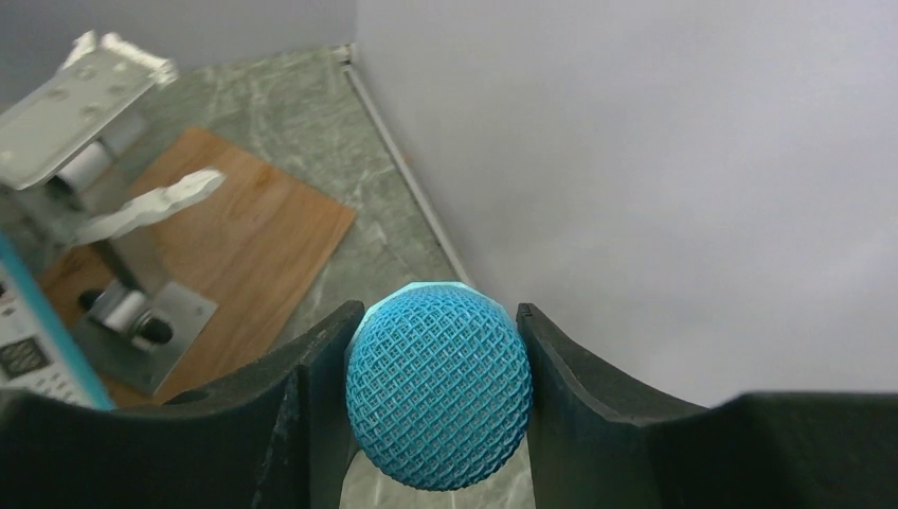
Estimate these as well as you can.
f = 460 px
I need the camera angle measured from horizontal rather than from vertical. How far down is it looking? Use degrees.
about 62 degrees
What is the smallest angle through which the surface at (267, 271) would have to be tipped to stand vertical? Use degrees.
about 88 degrees
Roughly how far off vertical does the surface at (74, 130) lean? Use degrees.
about 83 degrees
